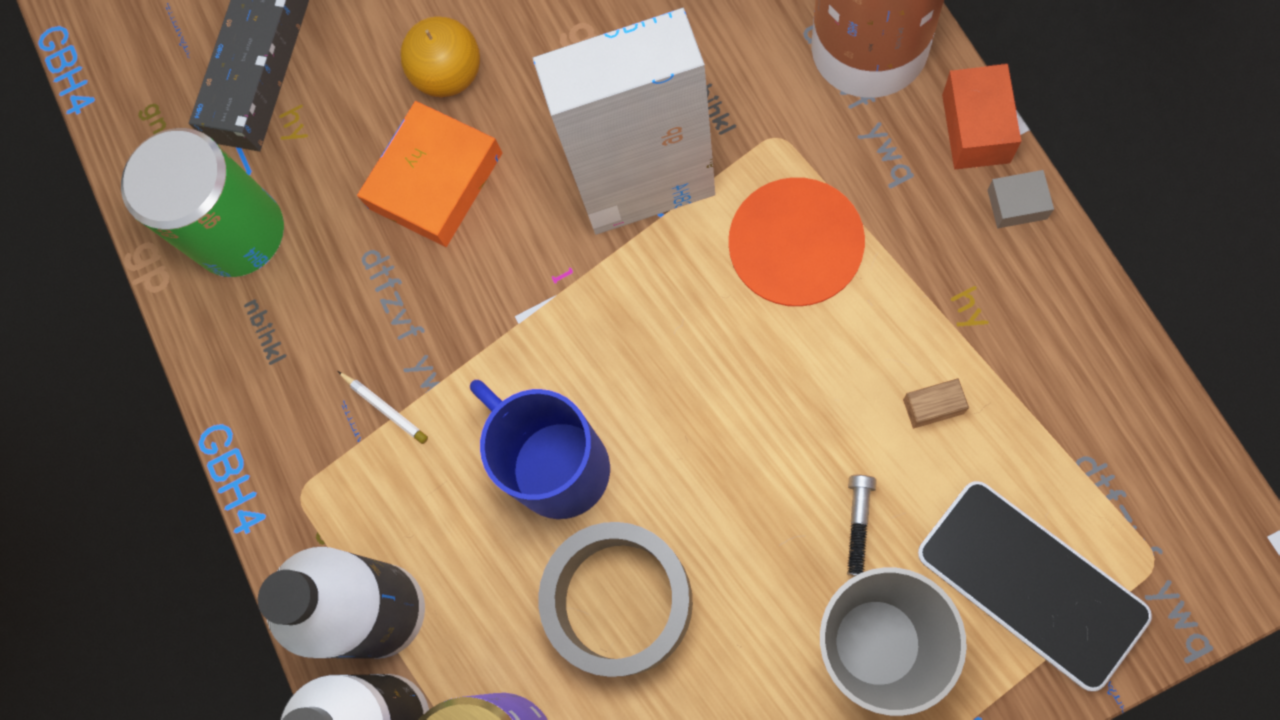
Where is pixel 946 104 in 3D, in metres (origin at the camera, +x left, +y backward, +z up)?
(-0.225, -0.854, 0.188)

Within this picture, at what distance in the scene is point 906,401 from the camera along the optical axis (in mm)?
797

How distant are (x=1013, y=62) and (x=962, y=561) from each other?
4.030 ft

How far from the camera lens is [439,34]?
33.77 inches

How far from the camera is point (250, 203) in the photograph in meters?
0.83

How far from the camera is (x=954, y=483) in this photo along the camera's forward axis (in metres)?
0.79

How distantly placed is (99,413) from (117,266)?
0.24m

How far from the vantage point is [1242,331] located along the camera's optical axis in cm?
164.9

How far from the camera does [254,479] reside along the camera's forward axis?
84.2cm

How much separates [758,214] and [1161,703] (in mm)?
1072

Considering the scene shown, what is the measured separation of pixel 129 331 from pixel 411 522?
118.9 centimetres

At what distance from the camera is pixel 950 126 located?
84.8 cm

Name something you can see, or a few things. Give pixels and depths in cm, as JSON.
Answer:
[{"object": "coaster", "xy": [796, 241], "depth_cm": 84.1}, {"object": "block", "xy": [981, 116], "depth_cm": 82.0}]

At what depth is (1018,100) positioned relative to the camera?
1.77 m

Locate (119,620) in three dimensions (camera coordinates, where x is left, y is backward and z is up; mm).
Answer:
(760, -1699, -380)

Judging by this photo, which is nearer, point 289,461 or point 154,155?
point 154,155

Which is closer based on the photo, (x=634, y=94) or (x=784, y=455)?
(x=634, y=94)

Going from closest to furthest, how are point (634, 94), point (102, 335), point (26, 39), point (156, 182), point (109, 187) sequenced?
1. point (634, 94)
2. point (156, 182)
3. point (109, 187)
4. point (102, 335)
5. point (26, 39)
